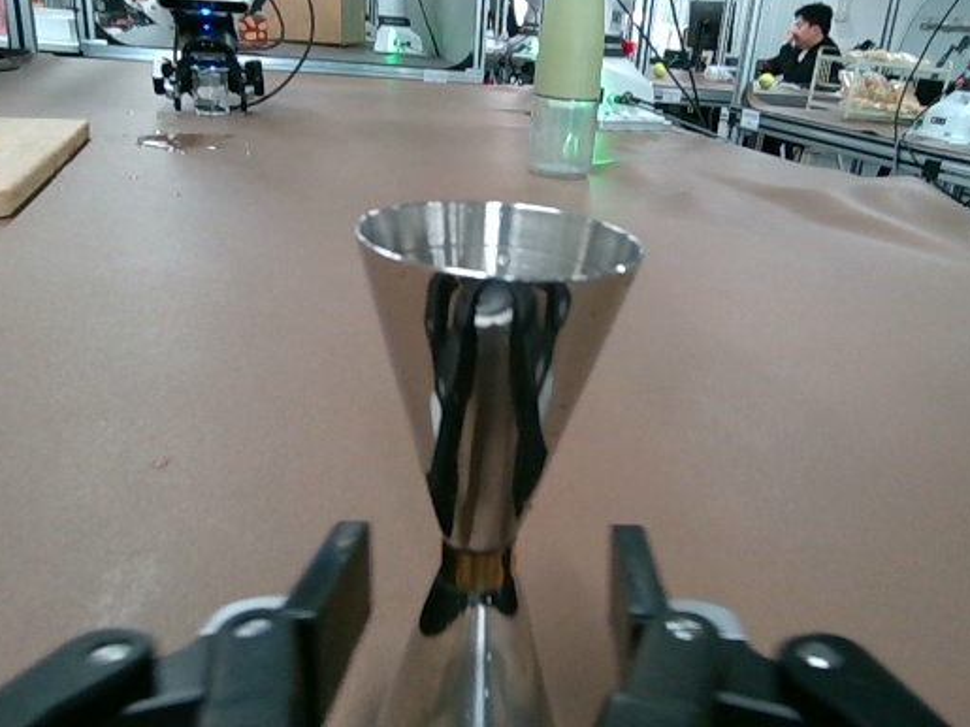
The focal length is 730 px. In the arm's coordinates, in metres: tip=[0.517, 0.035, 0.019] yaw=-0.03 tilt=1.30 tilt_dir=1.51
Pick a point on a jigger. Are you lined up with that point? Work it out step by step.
Jigger: pixel (492, 388)
Spot straight below the gripper: (490, 558)
Offset right in the image ≈ 0.000 m
Offset up in the image ≈ -0.028 m, after correcting for the viewing angle (in raw pixels, the point is above the landing spot)
Image right, in the arm's axes = (cos(yaw), sin(yaw)) = (cos(-0.03), sin(-0.03)) = (1.000, -0.030)
Image up, in the arm's axes = (-sin(yaw), cos(yaw)) = (0.030, 1.000)
Move = offset right × image right + offset up × image up = 0.000 × (1.000, -0.030) + (-0.028) × (0.030, 1.000) = (-0.001, -0.028) m
Goal = tip + move = (0.517, 0.035) + (-0.001, -0.028) = (0.516, 0.007) m
Length of the move = √((-0.001)² + (-0.028)²) = 0.028 m
Lined up (within 0.02 m)? 0.028 ≥ 0.02, so no
